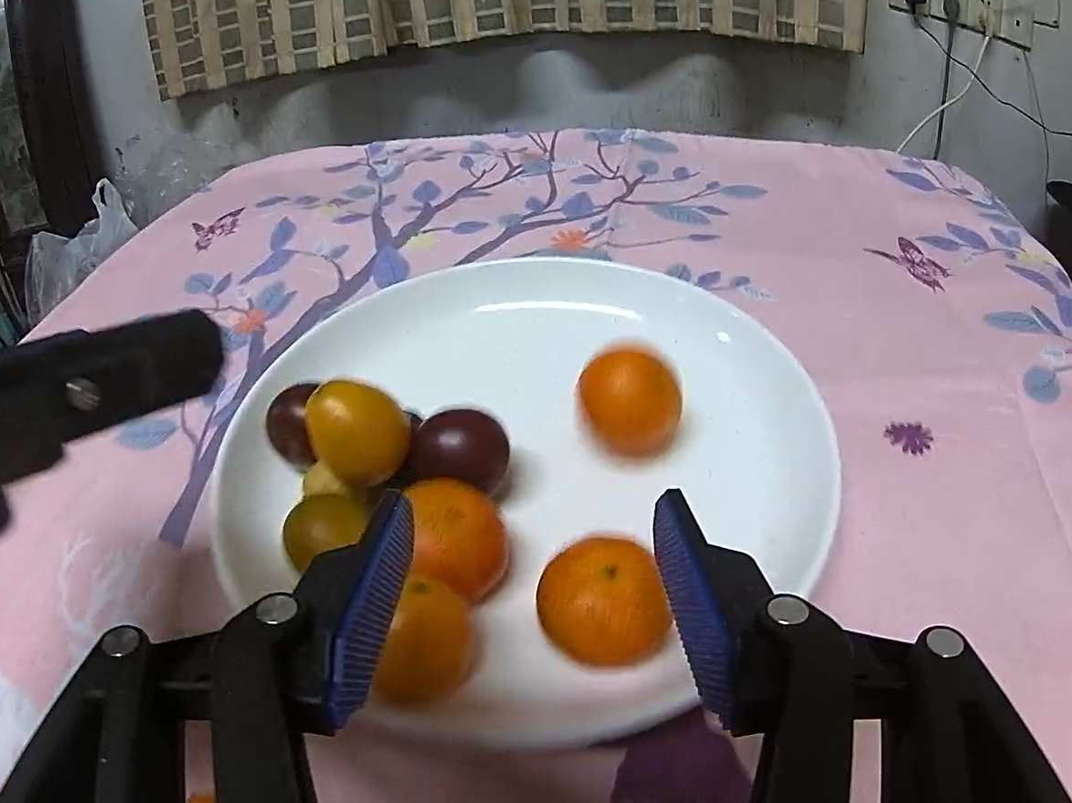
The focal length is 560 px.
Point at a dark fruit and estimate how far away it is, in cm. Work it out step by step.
Location: (464, 445)
Opposite edges: (412, 438), (509, 455)
Size in the image = √((509 − 412)² + (455 − 438)²) = 98 px
Physical size ≈ 3.7 cm
Distance from the camera = focal length × physical size ÷ size in the image = 560 × 3.7 ÷ 98 = 21.1 cm
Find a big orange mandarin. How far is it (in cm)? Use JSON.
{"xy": [600, 597], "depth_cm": 15.0}
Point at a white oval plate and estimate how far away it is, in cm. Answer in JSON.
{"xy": [504, 335], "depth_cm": 29.9}
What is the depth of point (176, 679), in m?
0.060
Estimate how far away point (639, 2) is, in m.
0.755
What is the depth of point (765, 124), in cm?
89.7
